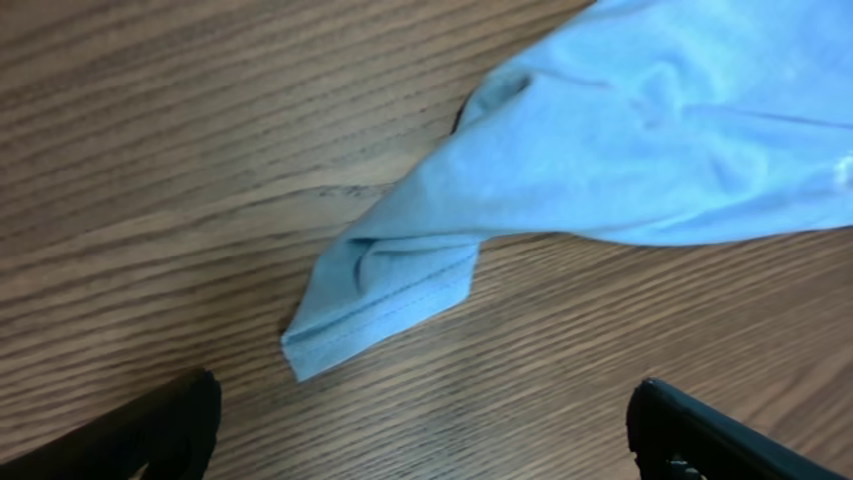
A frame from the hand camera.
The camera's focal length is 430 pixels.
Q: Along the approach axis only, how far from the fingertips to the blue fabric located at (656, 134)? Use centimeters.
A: 13.1
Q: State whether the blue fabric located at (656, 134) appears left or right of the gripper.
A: right
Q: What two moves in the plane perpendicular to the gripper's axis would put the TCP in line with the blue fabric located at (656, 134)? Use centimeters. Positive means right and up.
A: 10.7, 2.9
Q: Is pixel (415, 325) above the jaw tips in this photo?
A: yes
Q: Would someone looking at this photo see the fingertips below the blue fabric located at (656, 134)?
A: yes
